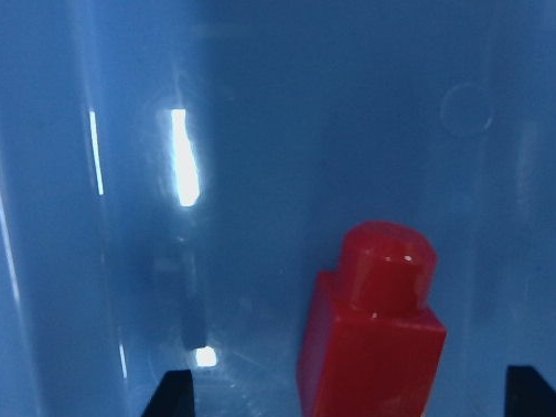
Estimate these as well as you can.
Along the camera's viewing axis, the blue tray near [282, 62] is 13.8 centimetres out.
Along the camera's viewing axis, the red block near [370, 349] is 13.4 centimetres out.
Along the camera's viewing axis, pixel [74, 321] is 14.4 centimetres out.
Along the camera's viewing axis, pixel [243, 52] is 13.6 centimetres out.
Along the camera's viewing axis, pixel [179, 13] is 13.2 centimetres out.
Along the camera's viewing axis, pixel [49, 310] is 13.6 centimetres out.
